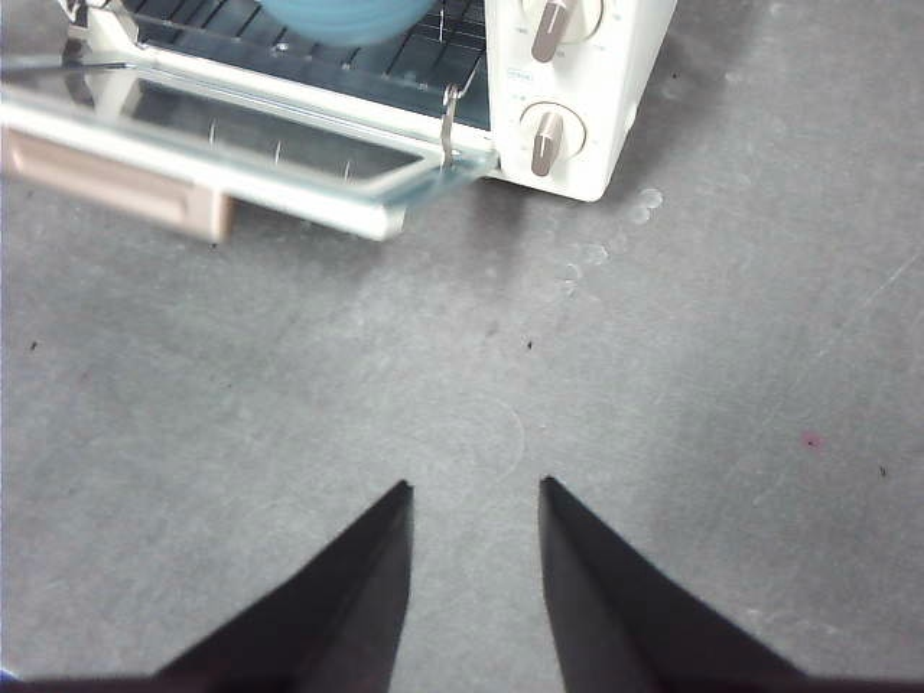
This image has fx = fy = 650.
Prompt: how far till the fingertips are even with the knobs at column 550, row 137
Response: Close to 0.247m.

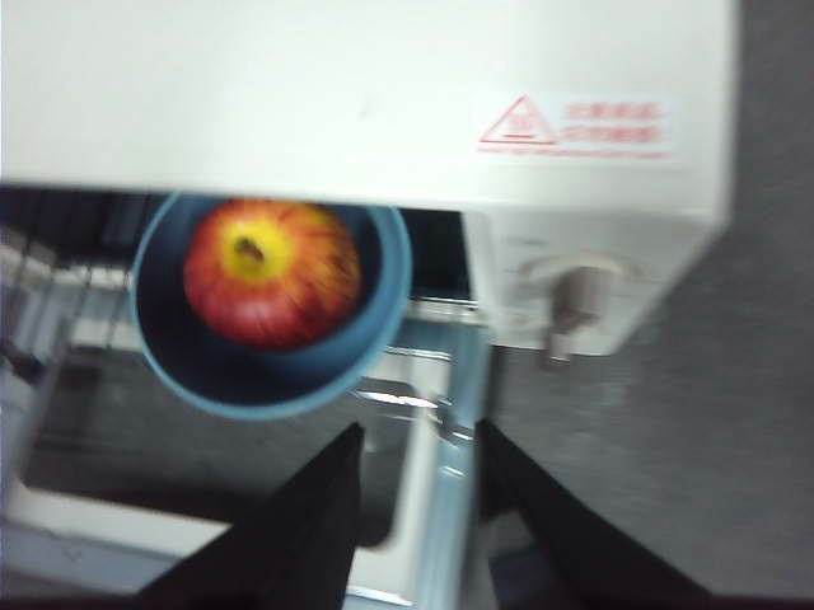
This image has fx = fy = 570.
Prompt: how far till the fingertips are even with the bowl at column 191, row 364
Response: Close to 0.117m.

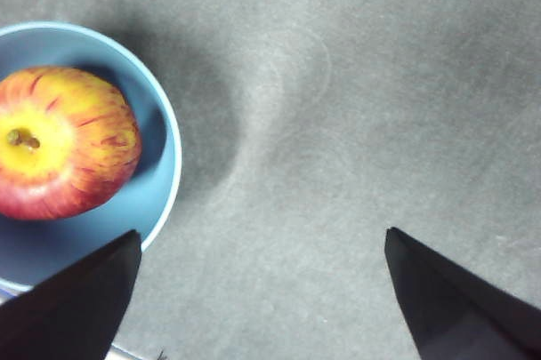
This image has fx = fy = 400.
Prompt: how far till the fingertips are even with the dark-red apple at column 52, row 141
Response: Close to 0.056m.

